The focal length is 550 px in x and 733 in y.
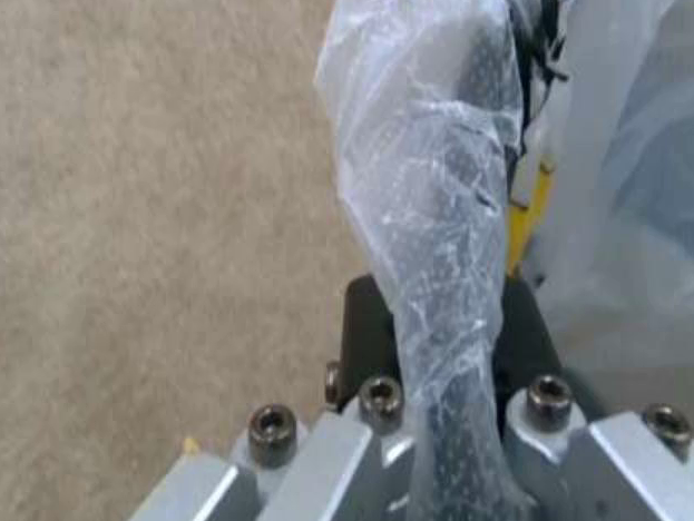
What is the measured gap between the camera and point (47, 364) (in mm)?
343

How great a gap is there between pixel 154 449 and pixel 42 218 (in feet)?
0.48

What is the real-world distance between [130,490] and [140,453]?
0.64 inches

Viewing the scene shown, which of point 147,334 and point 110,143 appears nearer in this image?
point 147,334

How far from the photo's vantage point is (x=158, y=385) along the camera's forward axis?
13.47 inches

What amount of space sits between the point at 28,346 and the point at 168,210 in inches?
4.19

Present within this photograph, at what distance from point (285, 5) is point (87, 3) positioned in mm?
155

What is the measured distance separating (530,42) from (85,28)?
16.40 inches

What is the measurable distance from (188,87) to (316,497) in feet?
1.25

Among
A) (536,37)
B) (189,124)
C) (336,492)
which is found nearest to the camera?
(336,492)

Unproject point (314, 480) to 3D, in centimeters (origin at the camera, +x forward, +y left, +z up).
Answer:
(8.0, 0.4, -2.4)

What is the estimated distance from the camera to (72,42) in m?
0.43

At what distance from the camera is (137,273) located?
0.37 meters

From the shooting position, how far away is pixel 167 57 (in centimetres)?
42.9

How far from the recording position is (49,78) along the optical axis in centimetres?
41.7

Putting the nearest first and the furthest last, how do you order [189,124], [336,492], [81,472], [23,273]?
[336,492]
[81,472]
[23,273]
[189,124]

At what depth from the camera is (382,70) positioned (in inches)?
4.62

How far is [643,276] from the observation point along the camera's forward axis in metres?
0.20

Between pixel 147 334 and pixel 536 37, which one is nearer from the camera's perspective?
pixel 536 37

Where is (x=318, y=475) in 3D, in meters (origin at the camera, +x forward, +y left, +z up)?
(0.080, 0.004, -0.024)

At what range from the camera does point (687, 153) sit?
0.18 m

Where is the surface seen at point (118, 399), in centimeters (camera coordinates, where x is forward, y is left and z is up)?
(33.8, 13.8, -6.4)
